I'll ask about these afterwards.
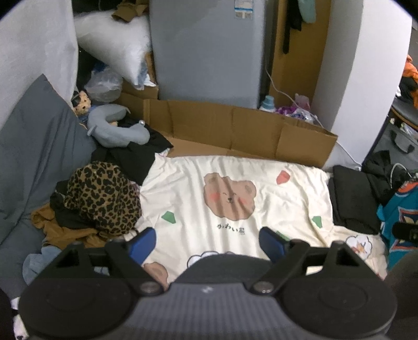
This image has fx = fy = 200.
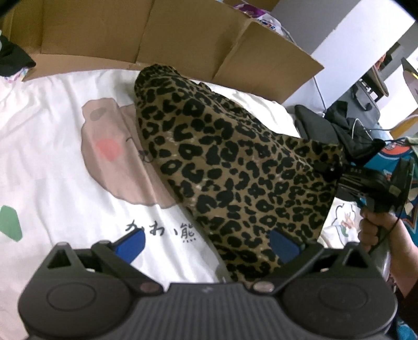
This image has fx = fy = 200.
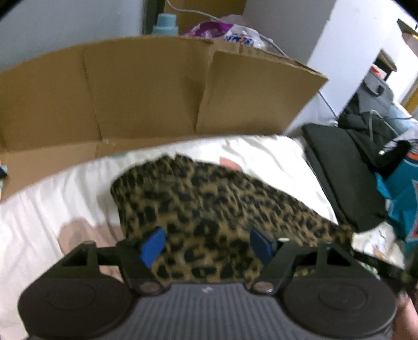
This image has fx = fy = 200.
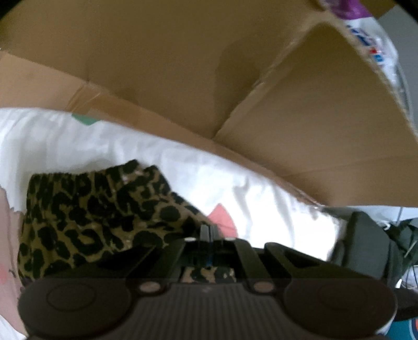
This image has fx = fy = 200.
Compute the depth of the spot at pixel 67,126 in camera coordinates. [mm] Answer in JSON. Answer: {"answer_mm": 152}
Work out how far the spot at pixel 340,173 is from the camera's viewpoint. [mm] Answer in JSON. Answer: {"answer_mm": 207}
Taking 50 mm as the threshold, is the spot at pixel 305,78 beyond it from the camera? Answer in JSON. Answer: {"answer": true}
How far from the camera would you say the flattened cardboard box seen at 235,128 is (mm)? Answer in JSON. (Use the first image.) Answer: {"answer_mm": 797}
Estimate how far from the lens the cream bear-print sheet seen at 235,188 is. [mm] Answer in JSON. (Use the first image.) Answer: {"answer_mm": 707}
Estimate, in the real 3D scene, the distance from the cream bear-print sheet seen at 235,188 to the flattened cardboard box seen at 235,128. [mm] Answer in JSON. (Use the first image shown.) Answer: {"answer_mm": 273}
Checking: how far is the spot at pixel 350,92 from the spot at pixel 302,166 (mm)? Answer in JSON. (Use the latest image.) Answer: {"answer_mm": 148}
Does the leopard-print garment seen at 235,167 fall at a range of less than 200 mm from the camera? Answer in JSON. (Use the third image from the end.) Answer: {"answer": false}
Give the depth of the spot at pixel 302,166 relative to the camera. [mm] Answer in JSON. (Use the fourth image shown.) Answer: {"answer_mm": 240}
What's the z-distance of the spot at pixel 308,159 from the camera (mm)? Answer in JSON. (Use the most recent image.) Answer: {"answer_mm": 220}
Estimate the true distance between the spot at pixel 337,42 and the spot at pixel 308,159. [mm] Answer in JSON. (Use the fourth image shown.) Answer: {"answer_mm": 165}
